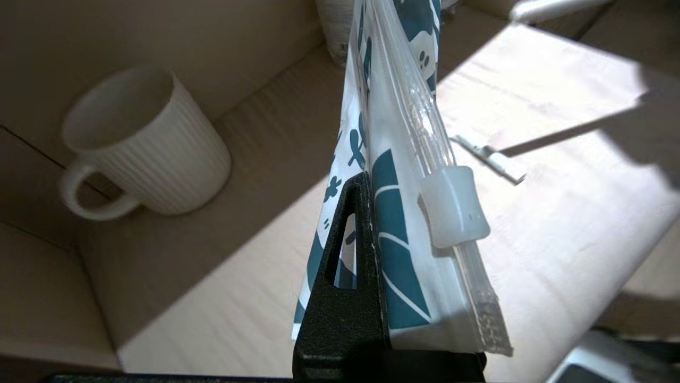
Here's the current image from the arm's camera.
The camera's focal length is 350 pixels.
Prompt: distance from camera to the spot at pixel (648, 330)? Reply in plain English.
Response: The spot at pixel (648, 330) sits about 0.777 metres away.

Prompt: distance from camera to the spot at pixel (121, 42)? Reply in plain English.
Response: The spot at pixel (121, 42) sits about 0.278 metres away.

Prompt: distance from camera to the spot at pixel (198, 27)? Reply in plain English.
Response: The spot at pixel (198, 27) sits about 0.310 metres away.

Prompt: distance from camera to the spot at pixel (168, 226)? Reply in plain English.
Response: The spot at pixel (168, 226) sits about 0.295 metres away.

